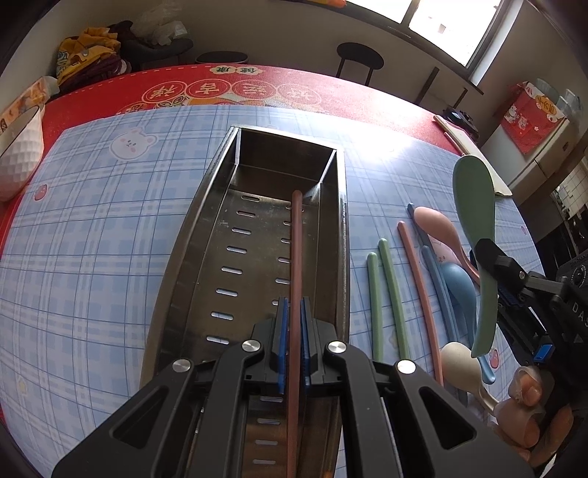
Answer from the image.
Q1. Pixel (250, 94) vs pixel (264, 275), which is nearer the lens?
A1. Pixel (264, 275)

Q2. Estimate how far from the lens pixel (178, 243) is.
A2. Roughly 0.108 metres

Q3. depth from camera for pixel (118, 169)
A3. Roughly 0.167 metres

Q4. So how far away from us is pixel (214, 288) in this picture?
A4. Roughly 0.141 metres

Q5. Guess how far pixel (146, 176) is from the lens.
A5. Roughly 0.170 metres

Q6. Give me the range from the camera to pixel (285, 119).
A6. Roughly 0.255 metres

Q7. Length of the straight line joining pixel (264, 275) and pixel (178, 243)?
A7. Roughly 0.064 metres

